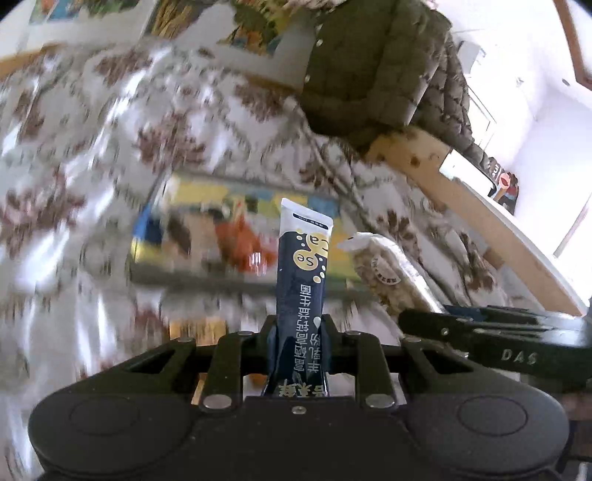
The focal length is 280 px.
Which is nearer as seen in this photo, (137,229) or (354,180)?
(137,229)

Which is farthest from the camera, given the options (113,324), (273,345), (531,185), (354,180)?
(531,185)

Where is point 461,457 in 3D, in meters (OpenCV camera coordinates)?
(0.032, 0.040, 0.036)

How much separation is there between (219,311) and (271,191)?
288mm

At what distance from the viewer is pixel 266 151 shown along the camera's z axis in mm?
605

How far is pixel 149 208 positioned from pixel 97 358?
22.3cm

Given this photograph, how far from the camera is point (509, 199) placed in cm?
213.3

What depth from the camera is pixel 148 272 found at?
0.868 ft

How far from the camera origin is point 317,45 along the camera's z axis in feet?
2.336

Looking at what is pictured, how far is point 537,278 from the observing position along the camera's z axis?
0.380 meters

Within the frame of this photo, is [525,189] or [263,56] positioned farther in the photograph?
[525,189]

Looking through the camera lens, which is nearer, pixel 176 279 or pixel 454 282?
pixel 176 279

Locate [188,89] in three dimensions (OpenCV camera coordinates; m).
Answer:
(-0.259, -0.386, 0.523)

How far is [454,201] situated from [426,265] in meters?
0.217

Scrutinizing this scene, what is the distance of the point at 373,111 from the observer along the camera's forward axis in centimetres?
65.3

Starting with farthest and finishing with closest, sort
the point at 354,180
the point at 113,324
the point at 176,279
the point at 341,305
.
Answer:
the point at 354,180
the point at 341,305
the point at 176,279
the point at 113,324

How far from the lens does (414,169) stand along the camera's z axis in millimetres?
628

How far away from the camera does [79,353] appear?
0.172 meters

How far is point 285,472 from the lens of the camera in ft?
0.127

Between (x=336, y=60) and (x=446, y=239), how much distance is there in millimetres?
635

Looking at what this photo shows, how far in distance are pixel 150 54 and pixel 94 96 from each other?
0.213m

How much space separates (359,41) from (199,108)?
517 mm

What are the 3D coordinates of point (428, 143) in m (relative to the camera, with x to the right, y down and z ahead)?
(0.336, -0.294, 0.625)
